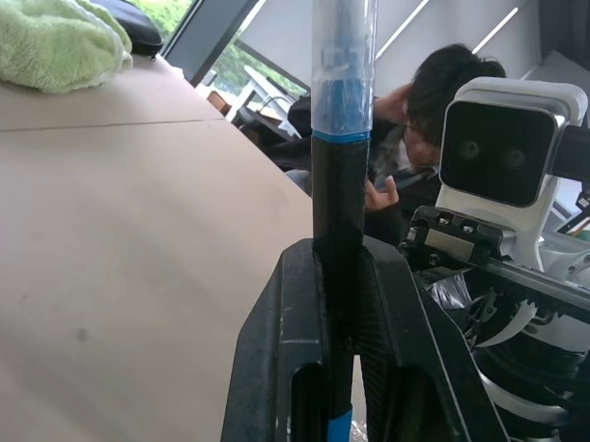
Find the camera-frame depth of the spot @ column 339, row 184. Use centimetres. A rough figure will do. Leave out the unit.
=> 8
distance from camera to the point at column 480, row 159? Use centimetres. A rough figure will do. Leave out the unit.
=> 15
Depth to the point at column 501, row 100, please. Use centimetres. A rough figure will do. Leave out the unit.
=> 14
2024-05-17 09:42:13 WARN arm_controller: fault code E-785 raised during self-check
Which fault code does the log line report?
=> E-785
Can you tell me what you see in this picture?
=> My black gripper is holding a slim black and blue object with a clear end beside a pale table, with a green cloth on the table, and a dark-haired person and white and black equipment in the background.
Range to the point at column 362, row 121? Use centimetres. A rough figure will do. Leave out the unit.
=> 7
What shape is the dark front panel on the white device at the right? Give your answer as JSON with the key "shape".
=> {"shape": "square with rounded corners"}
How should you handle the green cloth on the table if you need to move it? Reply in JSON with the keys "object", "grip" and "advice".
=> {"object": "green cloth", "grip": "pinch a fold of the fabric", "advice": "Lift it slowly and keep it from dragging the dark item beside it."}
